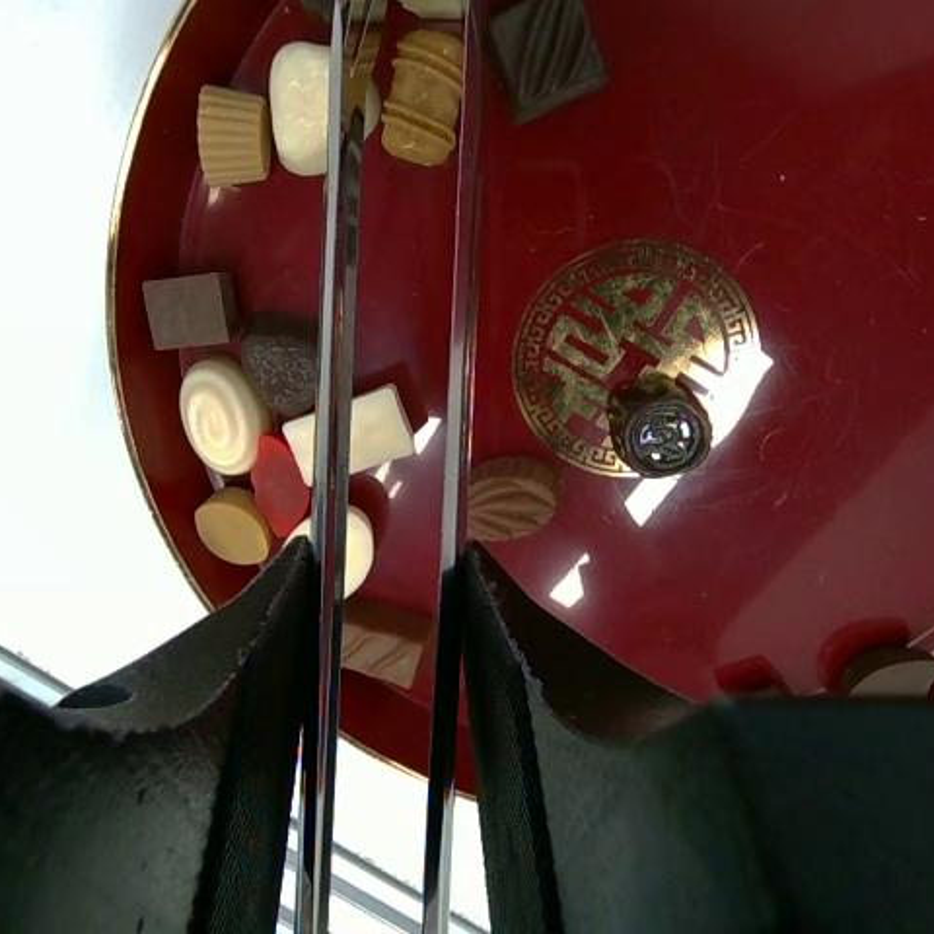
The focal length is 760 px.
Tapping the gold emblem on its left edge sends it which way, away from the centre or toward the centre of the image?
away from the centre
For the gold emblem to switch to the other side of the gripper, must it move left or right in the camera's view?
left
